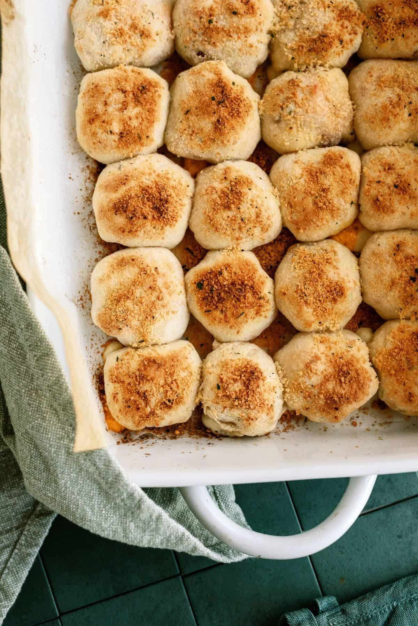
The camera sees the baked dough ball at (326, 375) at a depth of 46.6 cm.
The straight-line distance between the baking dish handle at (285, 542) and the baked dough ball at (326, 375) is 9.4 cm.
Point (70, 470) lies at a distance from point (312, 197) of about 20.1 cm.
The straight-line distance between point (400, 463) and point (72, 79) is 28.7 cm.
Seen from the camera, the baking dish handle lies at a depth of 44.0 cm.
